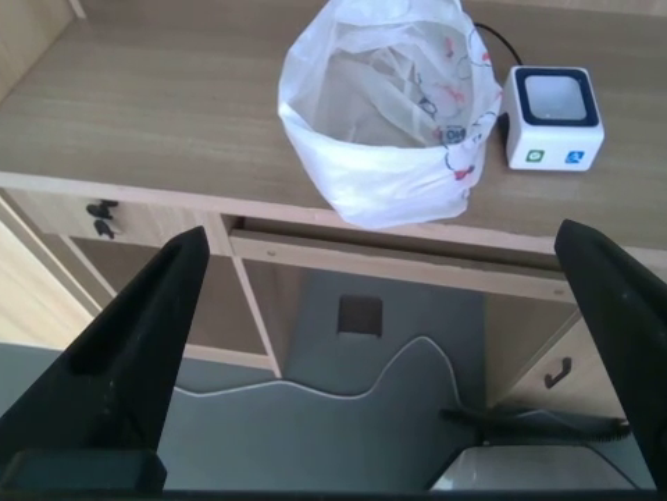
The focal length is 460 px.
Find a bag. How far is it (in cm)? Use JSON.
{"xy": [391, 91], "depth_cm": 59.2}
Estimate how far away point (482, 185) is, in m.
0.523
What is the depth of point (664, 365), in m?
0.087
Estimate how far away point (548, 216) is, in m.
0.500
